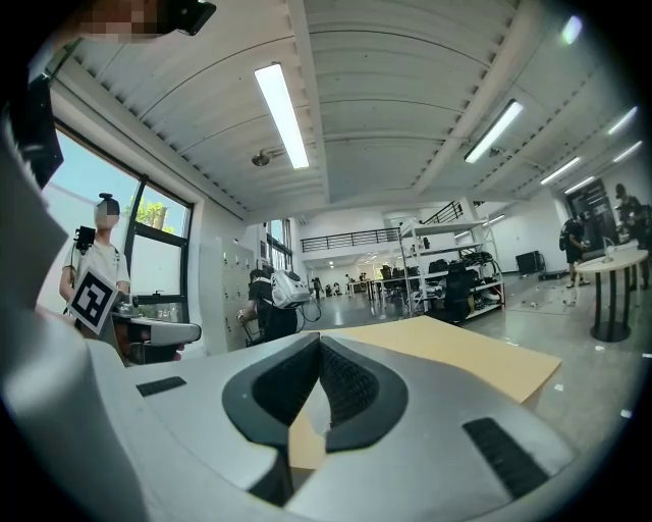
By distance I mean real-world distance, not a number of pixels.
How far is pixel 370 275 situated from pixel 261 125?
4.62 metres

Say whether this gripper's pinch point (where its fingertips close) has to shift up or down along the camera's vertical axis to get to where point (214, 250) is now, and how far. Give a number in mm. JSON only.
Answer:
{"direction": "up", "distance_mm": 163}

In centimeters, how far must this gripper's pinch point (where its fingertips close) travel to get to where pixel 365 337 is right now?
90.2

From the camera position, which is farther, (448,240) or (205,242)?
(448,240)

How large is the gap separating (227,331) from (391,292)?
417.9 centimetres

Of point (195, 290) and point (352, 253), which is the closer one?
point (195, 290)

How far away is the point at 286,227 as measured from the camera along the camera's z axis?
4643 millimetres

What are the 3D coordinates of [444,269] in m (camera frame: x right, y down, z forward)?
(3.899, 0.359, 4.233)

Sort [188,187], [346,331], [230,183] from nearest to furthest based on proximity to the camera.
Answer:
[346,331]
[188,187]
[230,183]

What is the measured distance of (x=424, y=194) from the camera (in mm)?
2806

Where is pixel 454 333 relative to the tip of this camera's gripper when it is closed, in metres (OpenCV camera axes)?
(0.701, 0.347, 0.516)

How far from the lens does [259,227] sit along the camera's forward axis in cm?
368.0

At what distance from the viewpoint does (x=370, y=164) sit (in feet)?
6.97

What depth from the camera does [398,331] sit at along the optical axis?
861 millimetres

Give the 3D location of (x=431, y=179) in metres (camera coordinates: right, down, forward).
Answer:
(1.889, -1.385, 2.216)

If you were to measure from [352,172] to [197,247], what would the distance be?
2628 mm

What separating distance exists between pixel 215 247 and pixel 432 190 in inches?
163.25

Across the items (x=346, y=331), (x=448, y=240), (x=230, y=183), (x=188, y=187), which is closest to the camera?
(x=346, y=331)

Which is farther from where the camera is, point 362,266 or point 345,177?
point 362,266

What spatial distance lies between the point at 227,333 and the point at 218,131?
7.765ft

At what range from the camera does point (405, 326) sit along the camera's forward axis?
36.15 inches

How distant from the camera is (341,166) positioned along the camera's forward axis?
214.1 centimetres

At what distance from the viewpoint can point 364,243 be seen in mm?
4628

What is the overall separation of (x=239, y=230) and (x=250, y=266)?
3.174 ft

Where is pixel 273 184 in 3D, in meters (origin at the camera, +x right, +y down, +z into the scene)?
(-0.834, -1.231, 2.332)

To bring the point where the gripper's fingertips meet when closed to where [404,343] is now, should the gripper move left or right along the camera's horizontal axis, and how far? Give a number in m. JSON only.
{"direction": "right", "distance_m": 0.430}

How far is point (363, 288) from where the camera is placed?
4.88m
